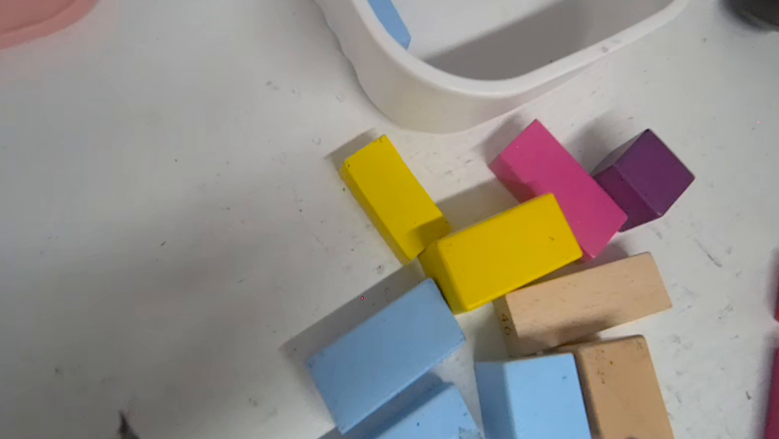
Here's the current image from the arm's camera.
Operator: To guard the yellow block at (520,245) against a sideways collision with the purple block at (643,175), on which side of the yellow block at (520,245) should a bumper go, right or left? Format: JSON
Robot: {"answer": "right"}
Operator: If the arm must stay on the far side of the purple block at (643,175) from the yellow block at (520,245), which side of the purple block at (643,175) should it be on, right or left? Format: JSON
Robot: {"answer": "right"}
